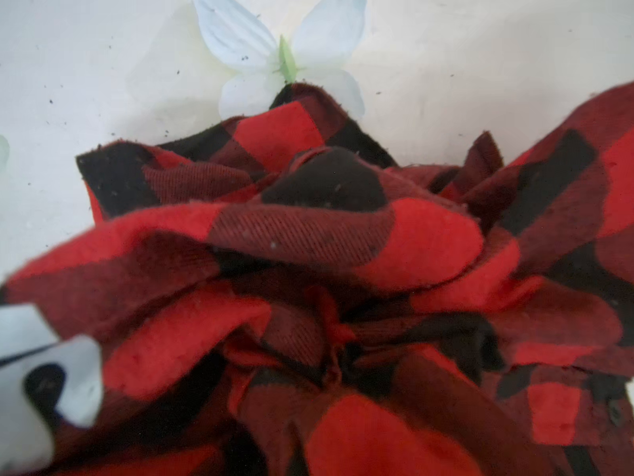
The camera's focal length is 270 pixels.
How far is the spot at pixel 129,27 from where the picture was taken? 6.6 in.
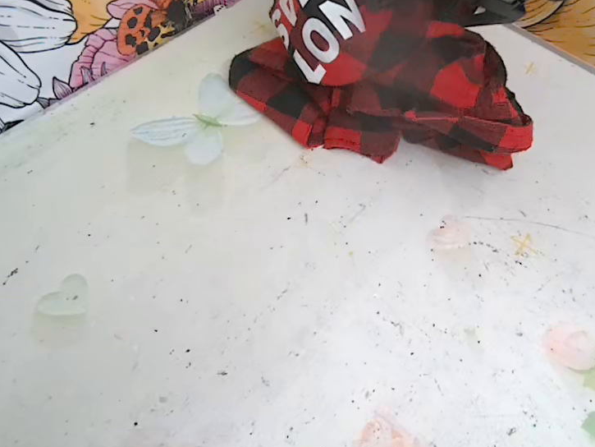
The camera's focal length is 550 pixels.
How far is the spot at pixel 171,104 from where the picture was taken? 22.5 in.
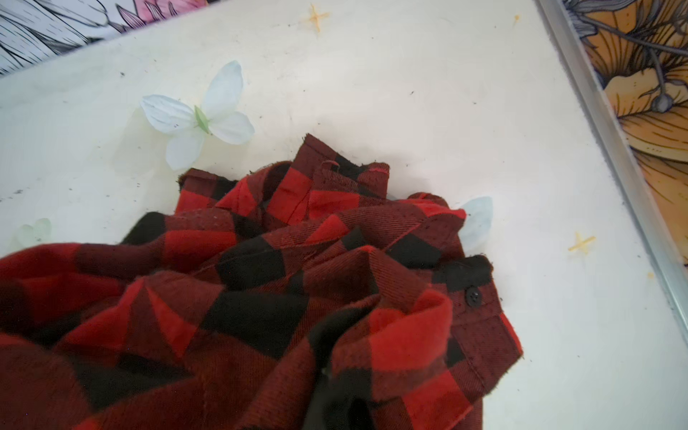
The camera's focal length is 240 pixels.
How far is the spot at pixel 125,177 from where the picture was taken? 9.1 in.
